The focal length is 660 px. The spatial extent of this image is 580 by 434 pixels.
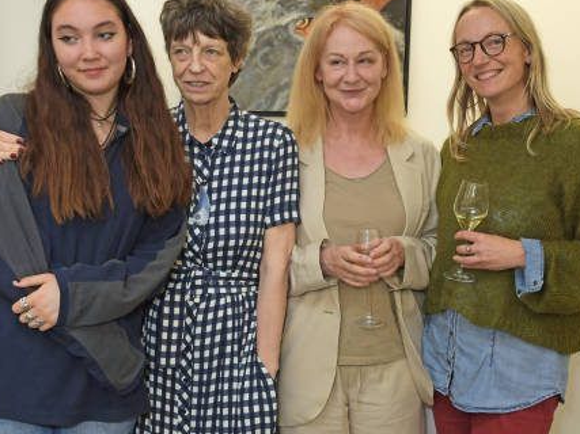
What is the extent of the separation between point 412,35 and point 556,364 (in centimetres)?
220

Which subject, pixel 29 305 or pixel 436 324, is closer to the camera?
pixel 29 305

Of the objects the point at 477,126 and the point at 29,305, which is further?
the point at 477,126

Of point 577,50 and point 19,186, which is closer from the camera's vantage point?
point 19,186

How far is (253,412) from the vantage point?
1605mm

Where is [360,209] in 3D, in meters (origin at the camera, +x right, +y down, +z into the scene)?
(0.18, -0.02, 1.68)

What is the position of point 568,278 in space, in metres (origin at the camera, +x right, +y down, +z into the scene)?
(0.62, 0.14, 1.48)

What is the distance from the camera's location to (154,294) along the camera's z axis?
151 cm

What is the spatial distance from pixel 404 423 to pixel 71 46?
120 cm

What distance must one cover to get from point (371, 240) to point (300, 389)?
0.42 m

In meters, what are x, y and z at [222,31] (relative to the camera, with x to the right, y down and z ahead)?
(-0.16, -0.44, 1.56)

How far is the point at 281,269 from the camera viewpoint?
1.63m

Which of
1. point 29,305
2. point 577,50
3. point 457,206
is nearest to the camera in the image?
point 29,305

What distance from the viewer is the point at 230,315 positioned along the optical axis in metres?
1.61

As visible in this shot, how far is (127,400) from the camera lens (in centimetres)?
145

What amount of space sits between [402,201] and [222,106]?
524 mm

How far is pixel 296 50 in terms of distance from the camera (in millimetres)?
3226

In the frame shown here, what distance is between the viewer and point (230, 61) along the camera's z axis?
160cm

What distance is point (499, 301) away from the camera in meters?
1.58

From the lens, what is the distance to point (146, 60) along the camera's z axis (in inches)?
58.2

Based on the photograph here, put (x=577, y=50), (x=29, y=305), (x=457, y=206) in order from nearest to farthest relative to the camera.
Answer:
(x=29, y=305), (x=457, y=206), (x=577, y=50)

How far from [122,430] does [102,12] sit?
2.99ft

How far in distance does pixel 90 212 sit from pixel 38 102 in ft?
0.87
